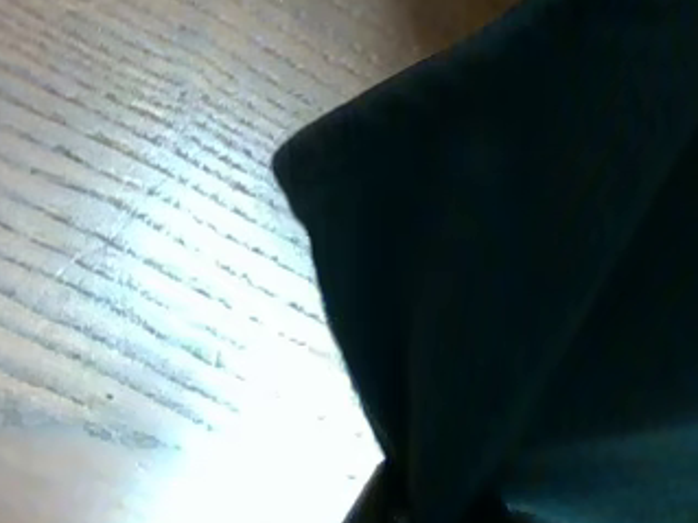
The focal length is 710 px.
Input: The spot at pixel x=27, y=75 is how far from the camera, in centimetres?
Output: Approximately 14.3 centimetres.
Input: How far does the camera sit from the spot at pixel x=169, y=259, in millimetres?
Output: About 154 millimetres.
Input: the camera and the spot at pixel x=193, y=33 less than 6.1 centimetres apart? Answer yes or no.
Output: no
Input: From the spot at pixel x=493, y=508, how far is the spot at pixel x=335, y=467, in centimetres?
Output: approx 9.8 centimetres
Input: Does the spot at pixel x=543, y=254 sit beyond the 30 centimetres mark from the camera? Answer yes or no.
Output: no
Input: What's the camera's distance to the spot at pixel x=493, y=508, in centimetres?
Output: It's roughly 7.6 centimetres from the lens.
